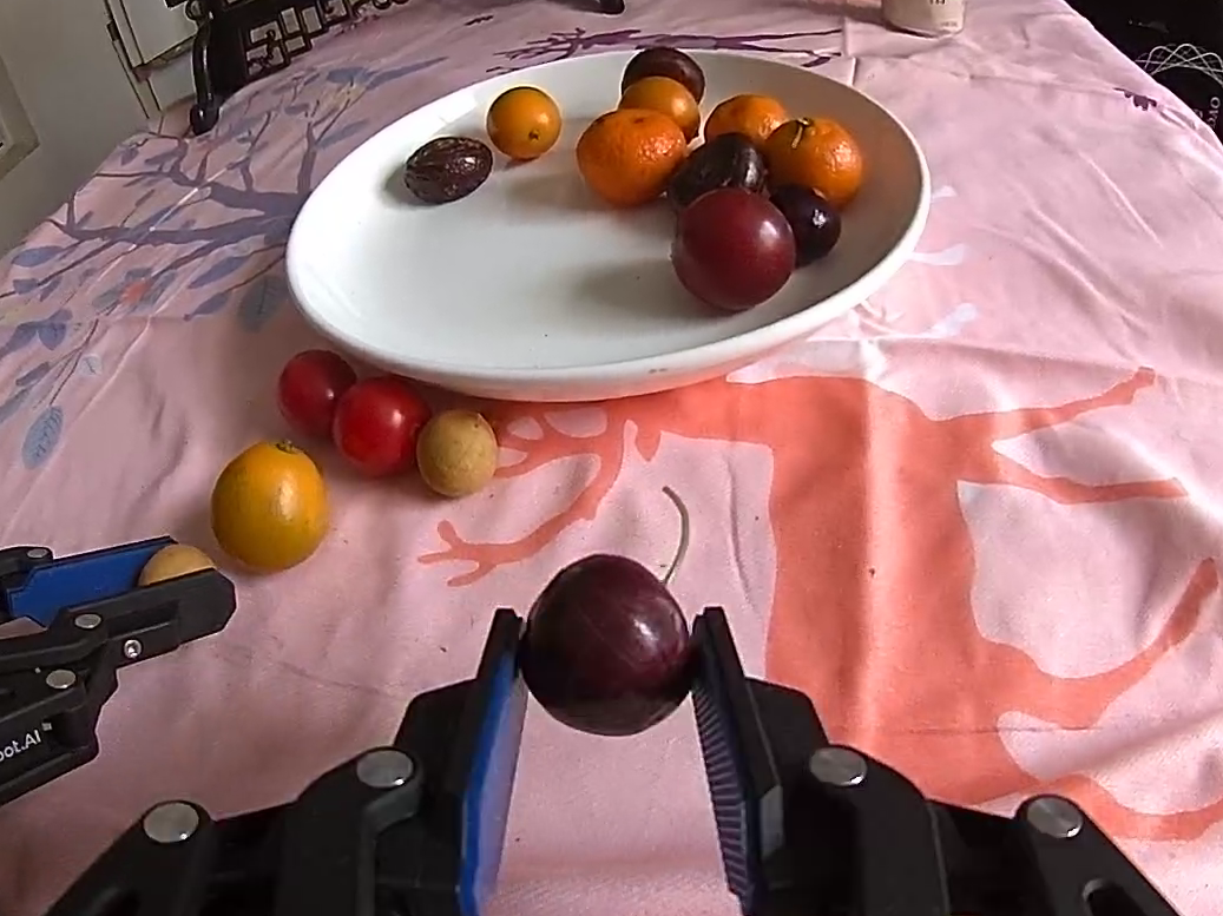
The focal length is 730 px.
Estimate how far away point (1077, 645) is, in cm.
15.0
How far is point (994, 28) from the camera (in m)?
0.430
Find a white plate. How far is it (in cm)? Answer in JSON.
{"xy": [527, 292], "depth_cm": 26.4}
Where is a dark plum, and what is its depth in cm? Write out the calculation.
Pixel: (606, 638)
Opposite edges: (604, 554), (604, 735)
Apparent size = 735 - 554 = 181 px
Physical size ≈ 2.9 cm
Depth = focal length × physical size / apparent size = 730 × 2.9 / 181 = 11.7 cm
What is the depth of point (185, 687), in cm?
17.7
